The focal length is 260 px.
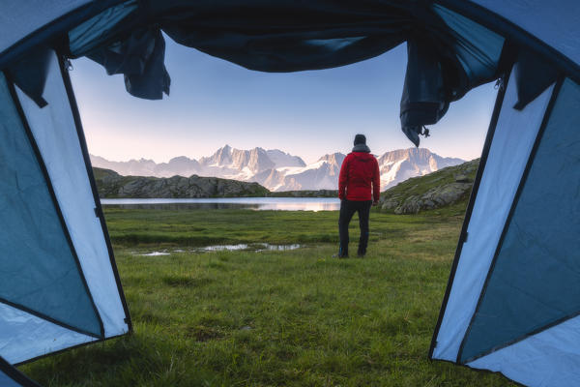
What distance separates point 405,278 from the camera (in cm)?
635

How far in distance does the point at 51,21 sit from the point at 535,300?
5265 mm

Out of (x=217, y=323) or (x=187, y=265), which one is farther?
(x=187, y=265)

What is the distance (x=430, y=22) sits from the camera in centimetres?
245

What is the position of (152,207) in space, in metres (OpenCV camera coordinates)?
(-35.39, 3.60, 67.88)

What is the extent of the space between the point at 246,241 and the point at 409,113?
15.6 meters

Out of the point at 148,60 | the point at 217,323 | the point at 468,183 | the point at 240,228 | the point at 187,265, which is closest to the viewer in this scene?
the point at 148,60

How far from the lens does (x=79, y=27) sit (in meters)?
2.54

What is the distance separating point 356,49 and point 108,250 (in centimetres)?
395

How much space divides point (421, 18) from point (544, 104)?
133cm

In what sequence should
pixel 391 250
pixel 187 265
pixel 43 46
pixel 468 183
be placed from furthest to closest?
pixel 468 183 → pixel 391 250 → pixel 187 265 → pixel 43 46

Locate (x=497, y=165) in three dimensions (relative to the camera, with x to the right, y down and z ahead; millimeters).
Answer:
(2150, -286, 2740)

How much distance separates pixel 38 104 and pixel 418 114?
13.5 ft

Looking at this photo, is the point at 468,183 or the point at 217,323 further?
the point at 468,183

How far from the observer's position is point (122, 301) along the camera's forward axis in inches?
141

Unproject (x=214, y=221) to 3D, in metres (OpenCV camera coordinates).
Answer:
(-9.84, 3.57, 34.25)

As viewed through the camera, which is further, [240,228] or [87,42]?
[240,228]

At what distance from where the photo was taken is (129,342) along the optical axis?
3258 millimetres

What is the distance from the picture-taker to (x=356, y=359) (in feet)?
10.0

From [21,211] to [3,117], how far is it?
103cm

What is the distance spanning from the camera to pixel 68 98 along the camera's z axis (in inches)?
117

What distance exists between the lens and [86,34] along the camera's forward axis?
8.50 ft

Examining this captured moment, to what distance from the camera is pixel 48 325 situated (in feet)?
10.7
